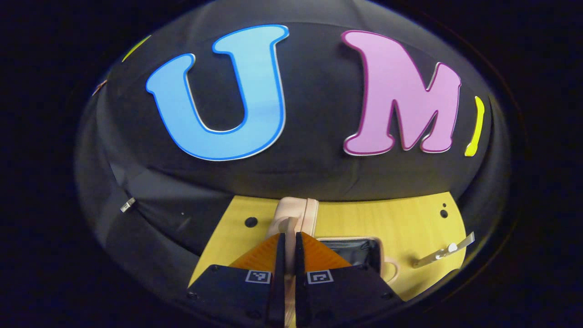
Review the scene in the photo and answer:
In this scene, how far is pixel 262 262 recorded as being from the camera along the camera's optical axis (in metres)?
0.065

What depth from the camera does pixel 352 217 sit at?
0.494 metres

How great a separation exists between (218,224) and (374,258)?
22.22 inches

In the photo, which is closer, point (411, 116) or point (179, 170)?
point (411, 116)

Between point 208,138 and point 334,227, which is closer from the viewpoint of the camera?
point 208,138

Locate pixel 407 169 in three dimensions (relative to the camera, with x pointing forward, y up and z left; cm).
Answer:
(32.8, -0.6, -32.2)

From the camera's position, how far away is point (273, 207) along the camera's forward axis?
0.555 m

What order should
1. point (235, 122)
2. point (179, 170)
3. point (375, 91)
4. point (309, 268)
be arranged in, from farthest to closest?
point (179, 170) → point (235, 122) → point (375, 91) → point (309, 268)

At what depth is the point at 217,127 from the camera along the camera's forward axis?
0.249m

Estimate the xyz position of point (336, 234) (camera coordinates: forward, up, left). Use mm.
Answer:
(444, -261, -143)

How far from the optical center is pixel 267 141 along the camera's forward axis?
0.911 ft

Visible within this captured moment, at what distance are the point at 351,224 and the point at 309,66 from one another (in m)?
0.536

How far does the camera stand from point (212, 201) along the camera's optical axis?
583 mm

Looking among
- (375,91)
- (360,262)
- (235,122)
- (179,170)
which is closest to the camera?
(375,91)

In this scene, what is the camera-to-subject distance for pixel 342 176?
0.369 meters

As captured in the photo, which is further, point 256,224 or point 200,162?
point 256,224

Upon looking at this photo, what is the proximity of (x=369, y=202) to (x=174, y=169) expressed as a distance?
75.8cm

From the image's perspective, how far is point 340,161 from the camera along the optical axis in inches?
12.70

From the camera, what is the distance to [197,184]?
0.485 metres

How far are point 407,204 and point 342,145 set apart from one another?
1.671 ft

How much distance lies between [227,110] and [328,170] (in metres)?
0.267

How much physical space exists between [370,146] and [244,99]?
0.858ft

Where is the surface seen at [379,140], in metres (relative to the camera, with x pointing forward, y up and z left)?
(0.264, 0.061, -0.174)
